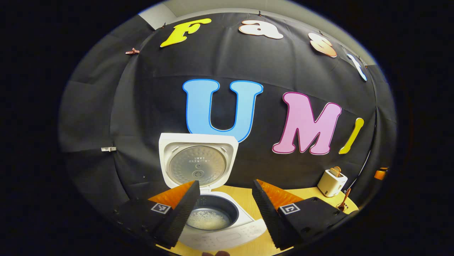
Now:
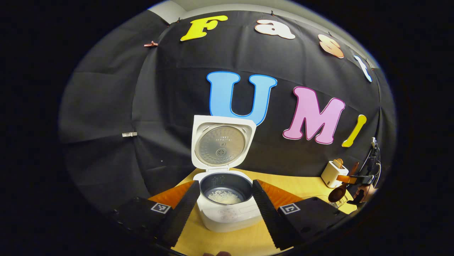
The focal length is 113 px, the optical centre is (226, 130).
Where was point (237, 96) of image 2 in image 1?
[216, 107]
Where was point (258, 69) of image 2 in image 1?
[241, 75]
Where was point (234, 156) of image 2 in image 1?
[215, 177]
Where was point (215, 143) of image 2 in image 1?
[189, 164]
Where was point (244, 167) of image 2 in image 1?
[231, 183]
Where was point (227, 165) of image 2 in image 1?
[208, 186]
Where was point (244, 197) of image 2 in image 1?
[229, 218]
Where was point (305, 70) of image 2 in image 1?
[296, 73]
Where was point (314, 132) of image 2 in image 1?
[309, 144]
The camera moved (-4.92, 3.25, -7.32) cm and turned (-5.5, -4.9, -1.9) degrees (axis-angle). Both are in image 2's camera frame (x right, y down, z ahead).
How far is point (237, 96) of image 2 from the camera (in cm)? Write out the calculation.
In image 1: (216, 107)
Lens distortion: too large to triangulate
Depth ≈ 52.4 cm
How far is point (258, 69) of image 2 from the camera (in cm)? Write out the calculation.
In image 1: (241, 75)
Lens distortion: too large to triangulate
Depth ≈ 45.1 cm
